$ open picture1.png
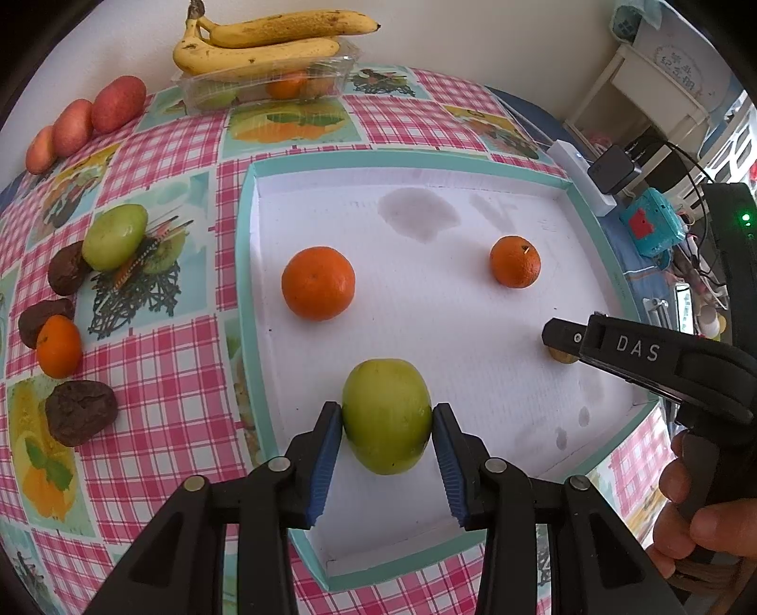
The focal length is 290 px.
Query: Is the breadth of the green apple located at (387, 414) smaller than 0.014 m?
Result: No
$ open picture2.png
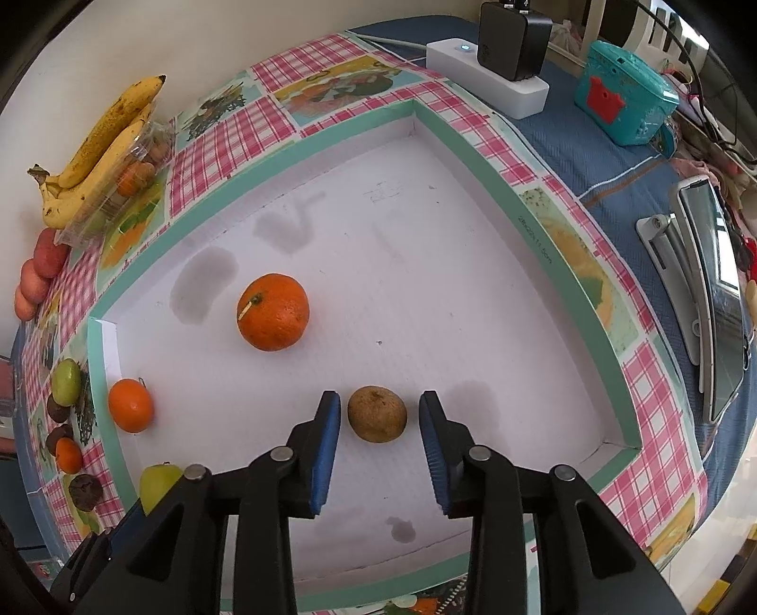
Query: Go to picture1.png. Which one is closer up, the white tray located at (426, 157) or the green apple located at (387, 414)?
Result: The green apple
